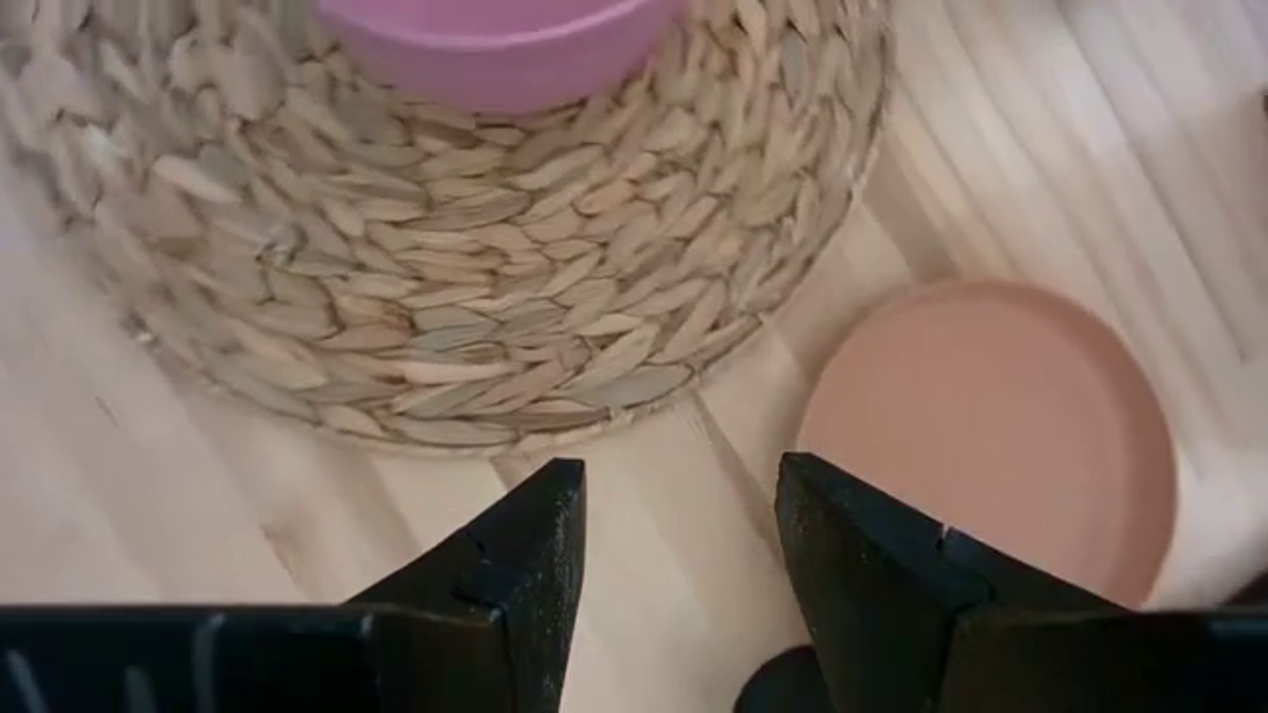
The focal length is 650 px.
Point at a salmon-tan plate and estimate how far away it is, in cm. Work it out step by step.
Location: (991, 428)
Edge pixels: (851, 335), (1177, 494)
Apparent size = sqrt((1177 - 851)**2 + (494 - 335)**2) = 363 px
Actual size ~ 17.5 cm
Distance = focal length * actual size / apparent size = 650 * 17.5 / 363 = 31.3 cm
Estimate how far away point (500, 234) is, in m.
0.26
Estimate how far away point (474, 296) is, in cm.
26.1
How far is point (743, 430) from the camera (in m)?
0.28
